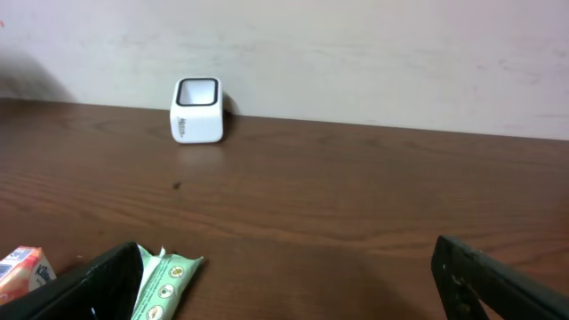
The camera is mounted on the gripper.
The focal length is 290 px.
- In terms of depth, which comes first from the camera: the scanner or the mint-green packet? Reply in plain English.
- The mint-green packet.
- Give me the width of the scanner, please. Reply in plain English.
- Probably around 8.6 centimetres.
- what is distance of the orange box to the camera
Reply in plain English.
- Depth: 22.2 centimetres.
